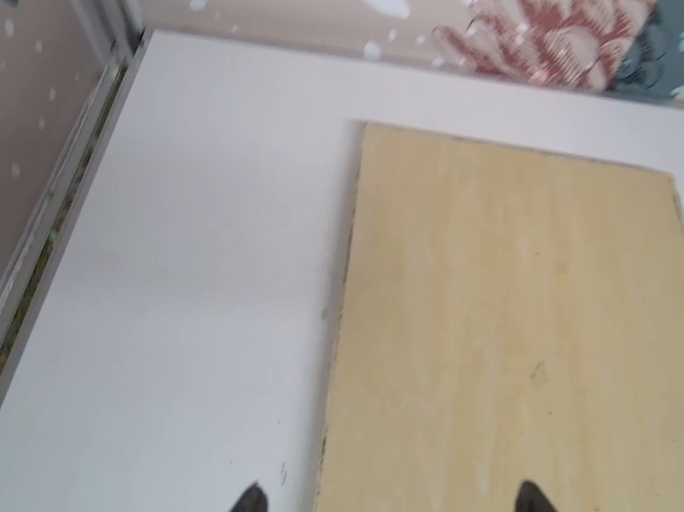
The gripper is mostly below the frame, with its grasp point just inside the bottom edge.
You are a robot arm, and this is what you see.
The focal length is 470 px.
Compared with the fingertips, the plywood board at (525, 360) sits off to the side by 10.0 centimeters to the right.
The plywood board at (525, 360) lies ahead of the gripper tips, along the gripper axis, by 20.8 centimeters.
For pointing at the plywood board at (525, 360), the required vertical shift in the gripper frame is down.
